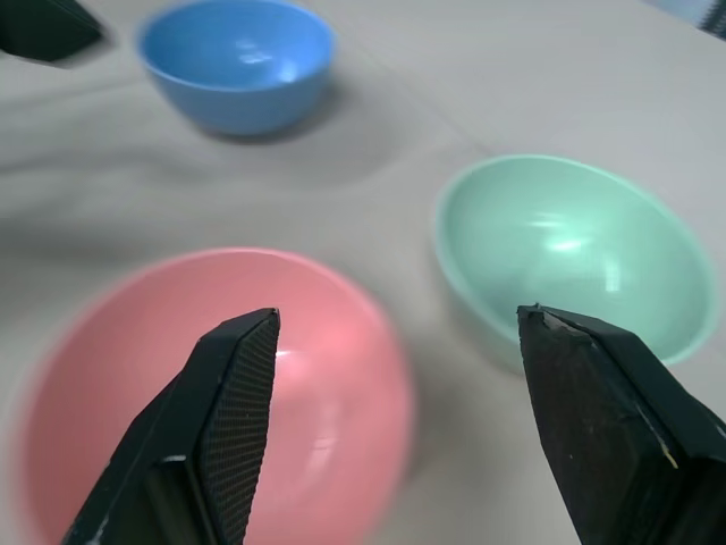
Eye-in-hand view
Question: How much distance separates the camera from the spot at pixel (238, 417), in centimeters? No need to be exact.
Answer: 7 cm

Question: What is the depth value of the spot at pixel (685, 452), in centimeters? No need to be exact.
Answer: 6 cm

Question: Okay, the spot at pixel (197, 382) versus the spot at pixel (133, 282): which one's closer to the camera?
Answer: the spot at pixel (197, 382)

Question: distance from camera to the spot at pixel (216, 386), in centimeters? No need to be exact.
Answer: 7 cm

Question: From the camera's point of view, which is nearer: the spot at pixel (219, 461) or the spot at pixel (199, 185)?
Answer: the spot at pixel (219, 461)

